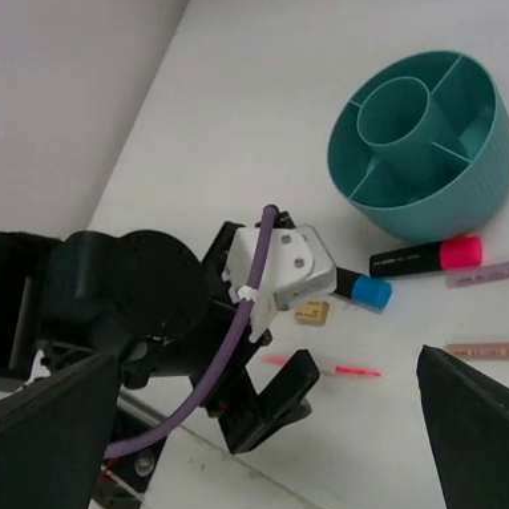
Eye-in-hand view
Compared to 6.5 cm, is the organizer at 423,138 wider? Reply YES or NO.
YES.

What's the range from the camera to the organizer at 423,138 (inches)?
About 16 in.

